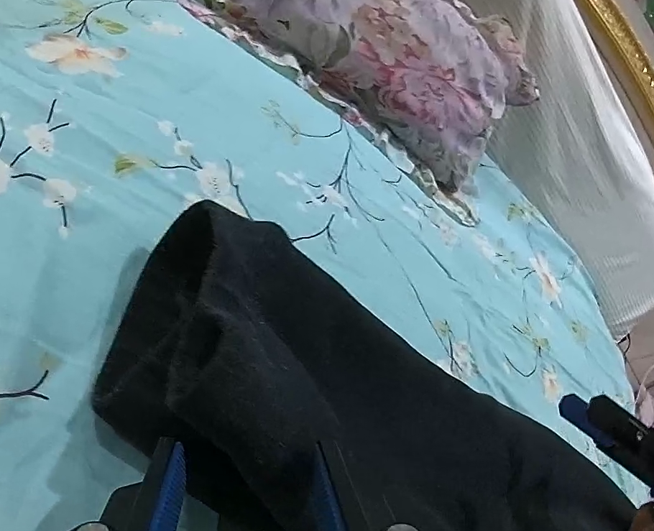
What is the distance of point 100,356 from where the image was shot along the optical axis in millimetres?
159

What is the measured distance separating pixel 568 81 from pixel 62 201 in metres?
0.77

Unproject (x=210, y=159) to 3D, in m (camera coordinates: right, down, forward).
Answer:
(-0.075, -0.072, 0.286)

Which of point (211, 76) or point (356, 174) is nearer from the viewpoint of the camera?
point (211, 76)

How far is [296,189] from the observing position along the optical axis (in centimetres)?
34.0

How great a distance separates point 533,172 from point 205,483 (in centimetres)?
77.5

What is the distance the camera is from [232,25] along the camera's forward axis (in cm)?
45.1

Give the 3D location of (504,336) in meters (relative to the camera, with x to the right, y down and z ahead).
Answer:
(0.207, 0.074, 0.479)

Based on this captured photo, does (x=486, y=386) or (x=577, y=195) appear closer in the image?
(x=486, y=386)

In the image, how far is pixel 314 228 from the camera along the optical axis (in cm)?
32.4

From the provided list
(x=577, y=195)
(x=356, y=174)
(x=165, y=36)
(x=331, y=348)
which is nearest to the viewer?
(x=331, y=348)

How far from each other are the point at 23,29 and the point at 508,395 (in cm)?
52.9

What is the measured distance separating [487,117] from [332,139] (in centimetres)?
27.1

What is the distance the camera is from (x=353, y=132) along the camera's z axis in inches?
19.71

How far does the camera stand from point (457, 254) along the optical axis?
510 mm

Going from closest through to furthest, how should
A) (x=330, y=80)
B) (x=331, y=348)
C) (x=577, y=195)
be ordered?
1. (x=331, y=348)
2. (x=330, y=80)
3. (x=577, y=195)

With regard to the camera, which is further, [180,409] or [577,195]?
[577,195]

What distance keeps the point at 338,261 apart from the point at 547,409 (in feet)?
1.11

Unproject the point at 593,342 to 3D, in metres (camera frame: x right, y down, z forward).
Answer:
(0.551, 0.129, 0.780)

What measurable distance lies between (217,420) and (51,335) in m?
0.08

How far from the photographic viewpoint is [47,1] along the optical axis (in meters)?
0.27

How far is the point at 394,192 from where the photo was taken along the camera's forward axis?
18.92 inches

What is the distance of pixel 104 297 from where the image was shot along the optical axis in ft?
0.58
